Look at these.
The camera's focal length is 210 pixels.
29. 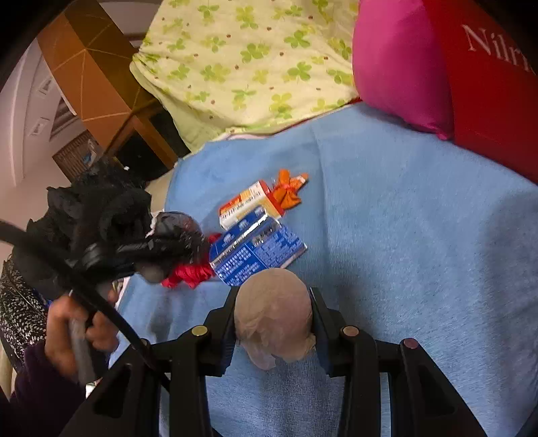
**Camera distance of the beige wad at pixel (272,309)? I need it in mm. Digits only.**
88

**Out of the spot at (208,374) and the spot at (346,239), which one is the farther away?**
spot at (346,239)

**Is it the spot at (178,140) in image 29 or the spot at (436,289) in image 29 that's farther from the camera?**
spot at (178,140) in image 29

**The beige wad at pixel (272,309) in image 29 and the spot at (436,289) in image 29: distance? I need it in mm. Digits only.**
141

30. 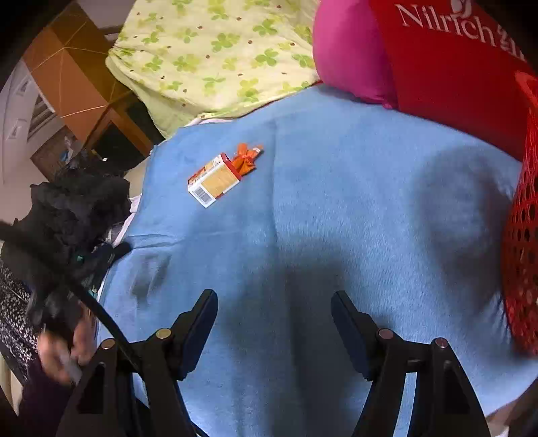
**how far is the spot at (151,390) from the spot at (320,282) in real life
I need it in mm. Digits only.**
150

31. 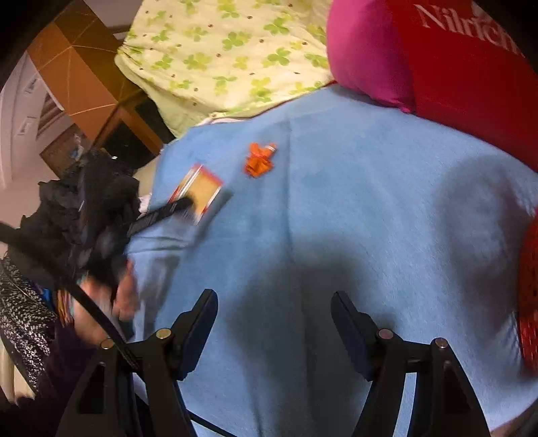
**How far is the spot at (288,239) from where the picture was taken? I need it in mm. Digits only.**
218

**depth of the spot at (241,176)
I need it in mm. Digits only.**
366

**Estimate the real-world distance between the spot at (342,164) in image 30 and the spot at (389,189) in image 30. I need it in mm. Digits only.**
74

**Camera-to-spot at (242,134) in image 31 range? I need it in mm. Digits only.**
542

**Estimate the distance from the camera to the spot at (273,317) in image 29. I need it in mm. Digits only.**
87

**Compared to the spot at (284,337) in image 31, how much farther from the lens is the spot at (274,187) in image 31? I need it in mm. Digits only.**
125

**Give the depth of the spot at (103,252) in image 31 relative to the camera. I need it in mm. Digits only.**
156

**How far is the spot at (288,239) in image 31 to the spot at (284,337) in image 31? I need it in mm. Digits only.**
101

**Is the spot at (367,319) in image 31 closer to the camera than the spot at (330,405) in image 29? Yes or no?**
Yes

